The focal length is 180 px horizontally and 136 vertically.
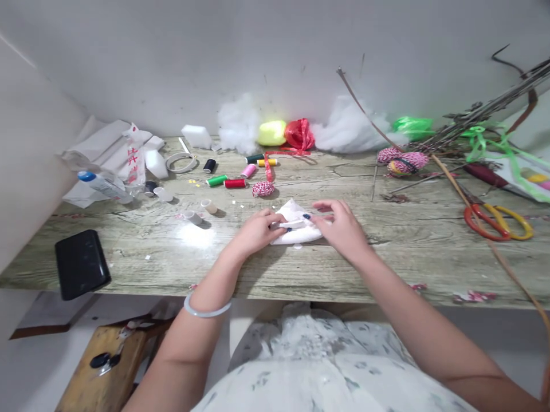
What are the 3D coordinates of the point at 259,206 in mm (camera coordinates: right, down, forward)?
(-39, 1, 421)

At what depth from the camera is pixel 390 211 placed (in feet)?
1.401

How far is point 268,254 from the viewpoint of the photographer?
35.7 cm

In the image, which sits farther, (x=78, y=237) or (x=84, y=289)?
(x=78, y=237)

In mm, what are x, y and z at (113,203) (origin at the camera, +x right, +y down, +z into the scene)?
(-404, -9, 409)

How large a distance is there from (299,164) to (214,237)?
1.107ft

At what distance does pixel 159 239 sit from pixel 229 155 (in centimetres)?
35.1

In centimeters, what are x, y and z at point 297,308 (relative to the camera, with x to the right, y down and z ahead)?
(5.3, 33.9, 45.9)

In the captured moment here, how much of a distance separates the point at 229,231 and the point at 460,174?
0.589 meters

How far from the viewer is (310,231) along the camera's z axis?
35.2 centimetres

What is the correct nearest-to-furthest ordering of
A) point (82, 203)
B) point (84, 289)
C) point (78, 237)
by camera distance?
point (84, 289), point (78, 237), point (82, 203)

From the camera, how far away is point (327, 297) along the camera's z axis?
318 millimetres

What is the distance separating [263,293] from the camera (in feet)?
1.033

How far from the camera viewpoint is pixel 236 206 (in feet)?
1.367

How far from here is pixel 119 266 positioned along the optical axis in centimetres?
32.8

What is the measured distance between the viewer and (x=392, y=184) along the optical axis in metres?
0.475

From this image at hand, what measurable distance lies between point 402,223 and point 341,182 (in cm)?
17.4

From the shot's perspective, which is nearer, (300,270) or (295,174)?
(300,270)

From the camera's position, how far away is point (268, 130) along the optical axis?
1.640ft

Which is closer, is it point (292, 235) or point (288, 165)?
point (292, 235)

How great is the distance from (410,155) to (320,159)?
0.194 m

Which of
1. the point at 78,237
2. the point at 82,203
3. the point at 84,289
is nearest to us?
the point at 84,289

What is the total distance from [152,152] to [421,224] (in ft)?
2.163
